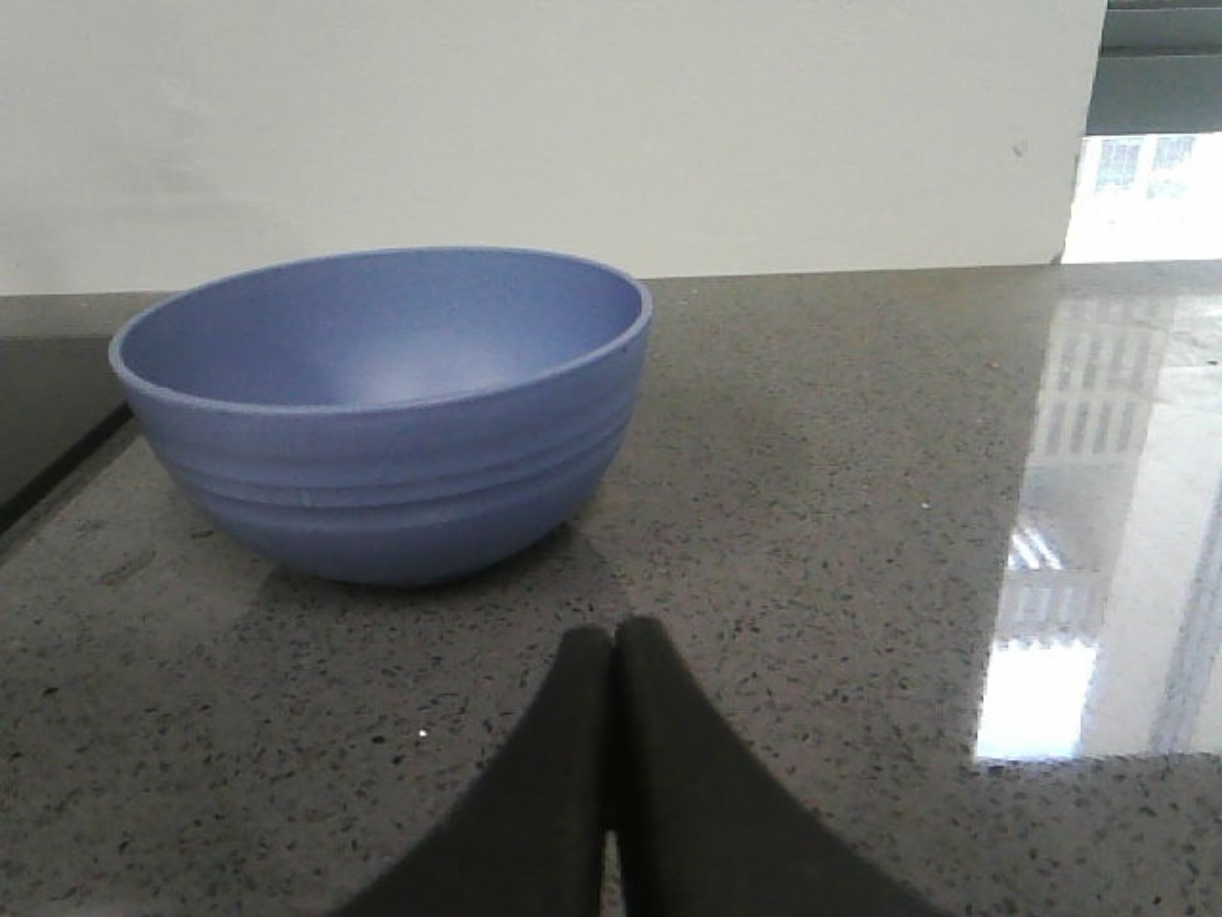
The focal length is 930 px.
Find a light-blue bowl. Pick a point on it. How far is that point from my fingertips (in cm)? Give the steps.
Where the fingertips would meet: pixel (623, 692), depth ≈ 11.7 cm
Light-blue bowl: pixel (396, 415), depth ≈ 20.5 cm
Forward = object depth - fingertip depth = 20.5 - 11.7 = 8.8 cm
Right of the fingertips ≈ -4.9 cm
Down from the fingertips ≈ -3.7 cm
Straight-line distance = √(forward² + right² + down²) = √(8.8² + (-4.9)² + (-3.7)²) = 10.7 cm
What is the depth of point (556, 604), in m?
0.26
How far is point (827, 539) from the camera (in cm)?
29.3
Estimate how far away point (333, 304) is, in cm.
33.1
